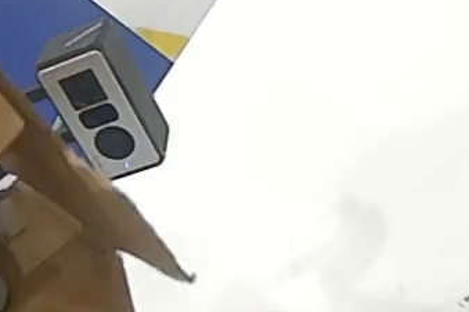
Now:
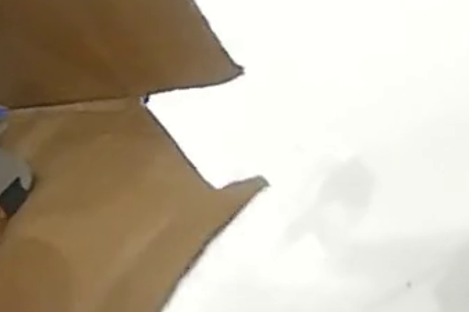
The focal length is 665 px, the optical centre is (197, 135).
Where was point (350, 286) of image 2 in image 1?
[349, 298]
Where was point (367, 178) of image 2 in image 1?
[368, 196]
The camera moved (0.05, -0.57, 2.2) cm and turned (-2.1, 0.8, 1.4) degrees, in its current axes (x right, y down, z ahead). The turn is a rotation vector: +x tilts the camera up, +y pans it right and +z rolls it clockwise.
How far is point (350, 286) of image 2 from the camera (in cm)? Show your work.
Same point in image 1: (349, 298)
Lens distortion: small
With the camera's turn undone = (349, 298) rotated by (2.1, -0.8, -1.4) degrees = (342, 268)
Parallax in y = 268 - 286 = -18 px
Pixels from centre = 268 - 135 = 133 px
Depth = (focal length × move down - pixels from centre × move ahead) / parallax = (665 × (-0.57) - 133 × 2.2) / (-18) = (-379.05 - 292.6) / (-18) = -671.65 / (-18) = 37.3 cm
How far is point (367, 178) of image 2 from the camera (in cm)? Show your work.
Same point in image 1: (368, 196)
Lens distortion: small
With the camera's turn undone = (368, 196) rotated by (2.1, -0.8, -1.4) degrees = (359, 167)
Parallax in y = 167 - 178 = -11 px
Pixels from centre = 167 - 135 = 32 px
Depth = (focal length × move down - pixels from centre × move ahead) / parallax = (665 × (-0.57) - 32 × 2.2) / (-11) = (-379.05 - 70.4) / (-11) = -449.45 / (-11) = 40.9 cm
